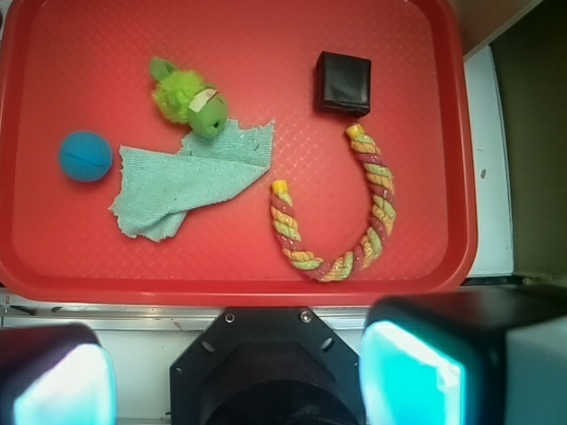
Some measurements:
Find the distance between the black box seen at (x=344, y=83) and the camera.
Looks like 0.263 m.
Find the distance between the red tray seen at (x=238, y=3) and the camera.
Looks like 0.290 m.
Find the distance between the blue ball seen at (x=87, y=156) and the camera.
Looks like 0.250 m.
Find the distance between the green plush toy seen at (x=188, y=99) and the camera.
Looks like 0.248 m.
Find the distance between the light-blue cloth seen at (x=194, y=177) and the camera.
Looks like 0.264 m.
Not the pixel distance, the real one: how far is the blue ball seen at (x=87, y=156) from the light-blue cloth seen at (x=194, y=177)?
Straight line: 0.082 m.
